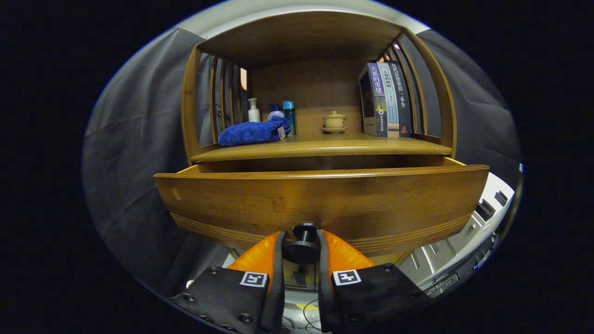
Question: Estimate the true distance between the surface at (389, 139) and the surface at (299, 192). (Unit: cm) Number only.
Answer: 28.1

Question: How far into the scene is the surface at (259, 114), counting from the camera? (Unit: cm) Number only.
Answer: 54.7

Question: Give me the depth of the surface at (255, 197). (Unit: cm) Number only.
Answer: 14.6

Question: camera to the surface at (306, 92) distance pls
(Unit: cm) Number only.
Answer: 53.0

Question: Which has the lower depth value, the surface at (389, 139) or the surface at (299, 192)?
Answer: surface at (299, 192)

Question: What is the Euclidean distance between the surface at (370, 89) and the surface at (255, 197)? (Unit: cm) Number only.
Answer: 42.8

